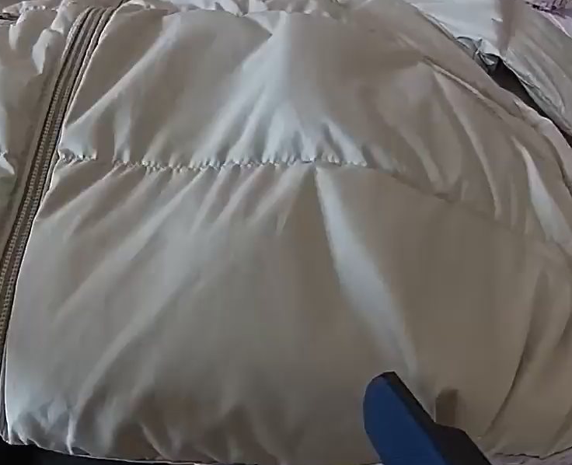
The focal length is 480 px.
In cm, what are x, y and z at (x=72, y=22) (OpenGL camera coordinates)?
(-9.5, 10.1, -19.3)

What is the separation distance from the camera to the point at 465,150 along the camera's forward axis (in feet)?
0.625

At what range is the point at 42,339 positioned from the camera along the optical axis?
122mm

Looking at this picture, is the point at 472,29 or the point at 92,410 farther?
the point at 472,29

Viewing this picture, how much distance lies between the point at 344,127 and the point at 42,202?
4.35 inches

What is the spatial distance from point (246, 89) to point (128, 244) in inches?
3.17

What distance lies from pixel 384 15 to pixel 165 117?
17.5cm

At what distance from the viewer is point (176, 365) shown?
12.0 centimetres

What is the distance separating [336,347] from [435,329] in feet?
0.107

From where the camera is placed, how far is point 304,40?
19.8 centimetres

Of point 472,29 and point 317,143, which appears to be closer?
point 317,143

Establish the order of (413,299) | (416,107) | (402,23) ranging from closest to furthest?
(413,299) → (416,107) → (402,23)

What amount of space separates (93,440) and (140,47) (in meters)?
0.158

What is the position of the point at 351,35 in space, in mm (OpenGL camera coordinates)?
(34, 91, -211)

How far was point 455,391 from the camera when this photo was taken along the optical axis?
13.1 centimetres

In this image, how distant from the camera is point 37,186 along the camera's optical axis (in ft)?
0.495

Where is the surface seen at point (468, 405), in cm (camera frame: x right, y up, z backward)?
(5.8, -5.0, -13.1)

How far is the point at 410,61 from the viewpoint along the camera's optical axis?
0.721 ft

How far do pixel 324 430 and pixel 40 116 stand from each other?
0.148m

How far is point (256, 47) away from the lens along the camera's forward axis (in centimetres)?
19.8

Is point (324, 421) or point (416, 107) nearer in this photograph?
point (324, 421)

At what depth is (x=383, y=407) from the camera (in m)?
0.107

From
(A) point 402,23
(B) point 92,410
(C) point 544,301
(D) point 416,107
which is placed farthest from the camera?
(A) point 402,23
